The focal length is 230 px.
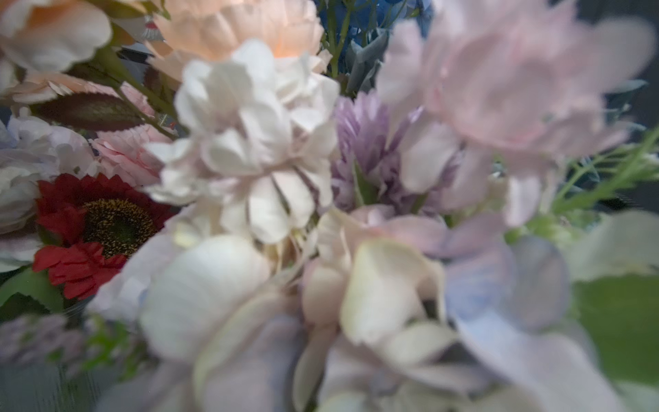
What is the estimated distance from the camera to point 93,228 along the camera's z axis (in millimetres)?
160

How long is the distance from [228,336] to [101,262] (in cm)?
16.0

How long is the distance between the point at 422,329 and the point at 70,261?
0.641 feet

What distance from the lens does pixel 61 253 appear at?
138mm

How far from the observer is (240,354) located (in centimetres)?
6.0

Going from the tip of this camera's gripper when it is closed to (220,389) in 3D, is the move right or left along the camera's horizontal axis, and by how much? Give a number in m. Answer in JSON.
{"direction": "left", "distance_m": 0.026}

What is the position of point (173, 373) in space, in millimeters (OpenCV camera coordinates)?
(-42, 42, 63)

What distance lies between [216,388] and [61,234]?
0.539 feet

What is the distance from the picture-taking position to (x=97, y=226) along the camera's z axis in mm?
162

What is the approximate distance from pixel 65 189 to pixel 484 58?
233 mm

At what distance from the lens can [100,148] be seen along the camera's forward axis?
18.5 centimetres

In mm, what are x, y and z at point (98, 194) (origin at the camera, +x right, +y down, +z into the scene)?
(-171, -8, 171)

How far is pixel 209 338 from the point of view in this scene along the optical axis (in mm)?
64

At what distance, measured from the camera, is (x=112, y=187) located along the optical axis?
17.9 centimetres

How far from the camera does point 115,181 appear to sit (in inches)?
7.10

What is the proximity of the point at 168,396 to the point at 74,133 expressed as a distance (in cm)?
22.2

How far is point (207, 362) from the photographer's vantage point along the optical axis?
58mm

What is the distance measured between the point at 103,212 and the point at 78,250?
0.114 feet

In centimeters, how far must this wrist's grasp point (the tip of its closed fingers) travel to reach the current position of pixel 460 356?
5.4

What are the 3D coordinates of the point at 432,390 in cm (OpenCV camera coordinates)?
(2.3, 3.8, 5.2)

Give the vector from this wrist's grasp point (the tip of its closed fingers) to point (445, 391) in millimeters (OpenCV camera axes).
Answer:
(26, -13, -43)
